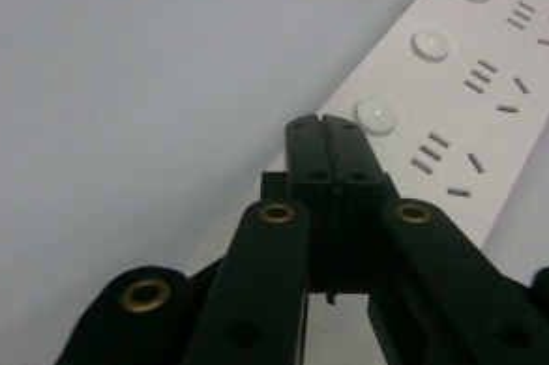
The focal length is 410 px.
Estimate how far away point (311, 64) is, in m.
0.189
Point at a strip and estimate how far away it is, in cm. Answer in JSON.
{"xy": [493, 85], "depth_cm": 15.5}
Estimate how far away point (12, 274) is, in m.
0.138
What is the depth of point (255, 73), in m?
0.184
